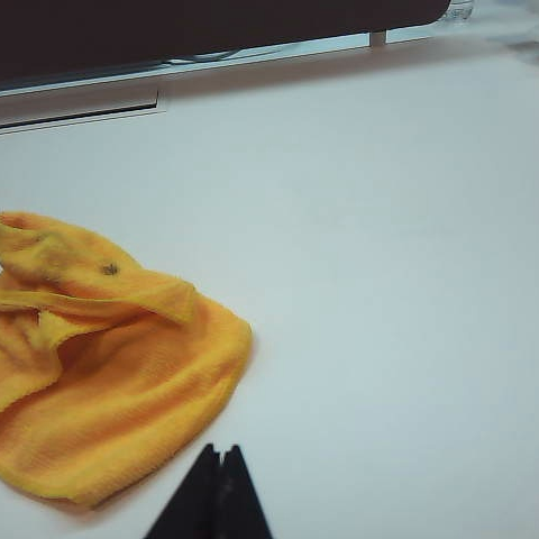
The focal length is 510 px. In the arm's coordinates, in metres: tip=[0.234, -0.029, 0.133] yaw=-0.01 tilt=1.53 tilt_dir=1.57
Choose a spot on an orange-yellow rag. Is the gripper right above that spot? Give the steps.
Orange-yellow rag: pixel (101, 362)
Spot straight below the gripper: below the image
Gap right in the image: about -0.092 m
Gap up in the image: about 0.133 m
Image right, in the arm's axes = (cos(yaw), sin(yaw)) = (cos(-0.01), sin(-0.01)) = (1.000, -0.010)
Image up, in the arm's axes = (-sin(yaw), cos(yaw)) = (0.010, 1.000)
Move = gap right * image right + gap up * image up = -0.092 * (1.000, -0.010) + 0.133 * (0.010, 1.000) = (-0.091, 0.134) m
Goal = tip + move = (0.234, -0.029) + (-0.091, 0.134) = (0.143, 0.105) m
Length of the move = sqrt((-0.091)^2 + 0.134^2) = 0.162 m
Lined up (within 0.02 m)? 0.162 >= 0.02, so no
